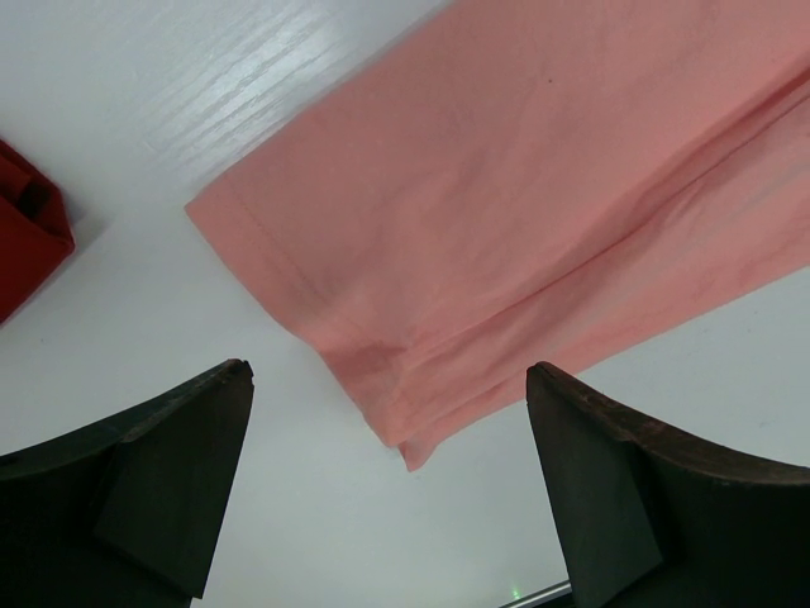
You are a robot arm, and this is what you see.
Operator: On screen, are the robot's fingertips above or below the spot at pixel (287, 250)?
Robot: below
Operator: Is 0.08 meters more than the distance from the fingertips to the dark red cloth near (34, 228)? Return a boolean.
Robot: false
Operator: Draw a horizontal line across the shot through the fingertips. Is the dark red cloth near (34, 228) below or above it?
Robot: above
